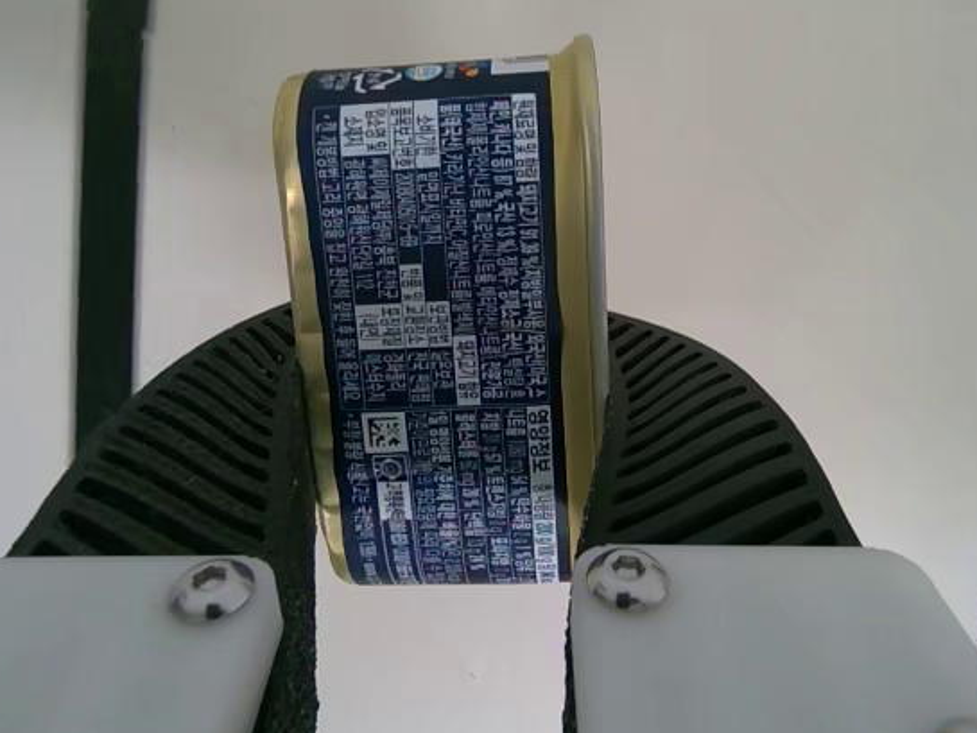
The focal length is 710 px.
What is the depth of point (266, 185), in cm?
22.3
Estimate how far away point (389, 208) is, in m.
0.097
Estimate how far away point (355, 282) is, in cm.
9.9
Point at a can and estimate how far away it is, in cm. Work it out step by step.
Location: (447, 262)
Opposite edges: (431, 66), (471, 580)
Apparent size = sqrt((471 - 431)^2 + (580 - 66)^2) = 516 px
Actual size ≈ 7.6 cm
Distance = focal length * actual size / apparent size = 710 * 7.6 / 516 = 10.5 cm
